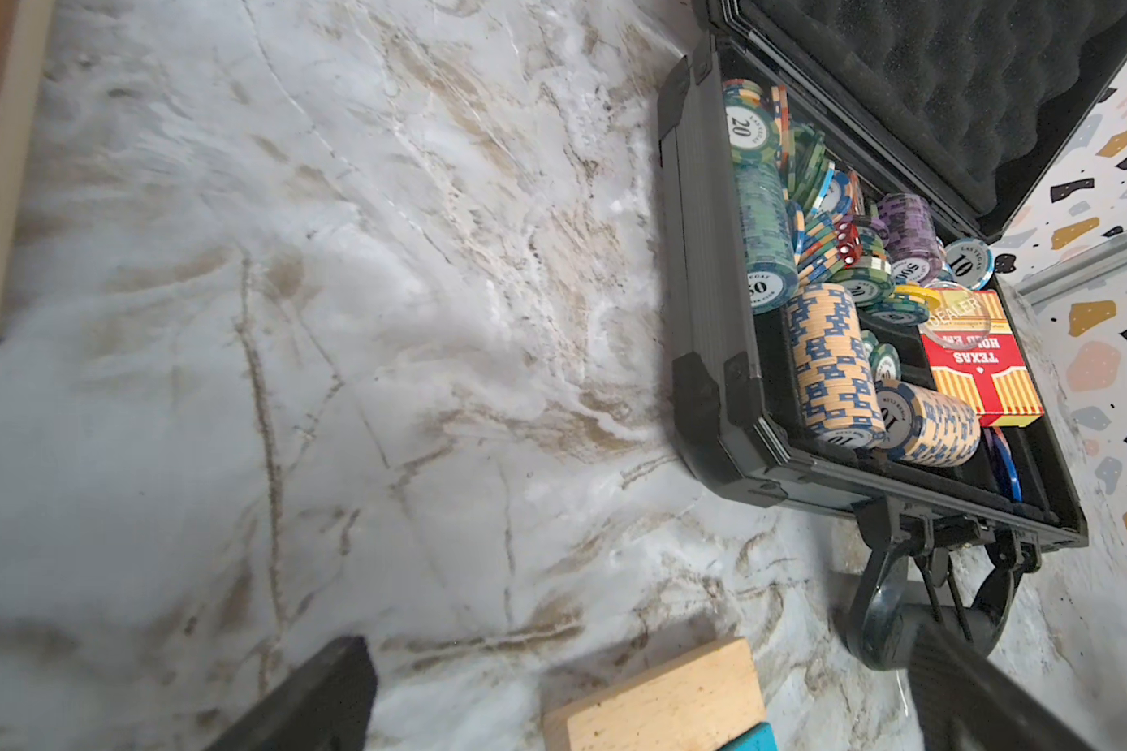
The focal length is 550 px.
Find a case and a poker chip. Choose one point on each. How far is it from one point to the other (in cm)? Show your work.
Case: pixel (925, 511), depth ≈ 24.2 cm
Poker chip: pixel (833, 356), depth ≈ 24.5 cm
Gap in the image plane ≈ 7.5 cm
Depth gap = 24.5 − 24.2 = 0.3 cm
Distance = √(gap in the image plane² + depth gap²) = √(7.5² + 0.3²) = 7.5 cm
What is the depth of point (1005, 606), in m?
0.287
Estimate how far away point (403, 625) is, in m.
0.141
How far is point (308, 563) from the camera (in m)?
0.133
